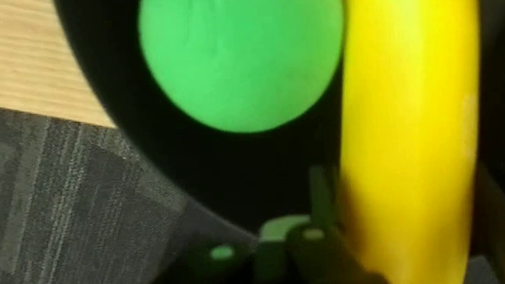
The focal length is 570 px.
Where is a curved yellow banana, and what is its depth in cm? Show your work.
Pixel: (410, 55)
Endpoints: (342, 117), (476, 117)
Apparent size = 476 - 342 = 134 px
True size ~ 3.6 cm
Distance = focal length * true size / apparent size = 570 * 3.6 / 134 = 15.3 cm
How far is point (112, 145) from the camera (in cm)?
119.7
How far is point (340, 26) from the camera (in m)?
0.151
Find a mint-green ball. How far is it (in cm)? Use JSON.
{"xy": [241, 8], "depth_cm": 13.8}
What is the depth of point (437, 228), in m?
0.157
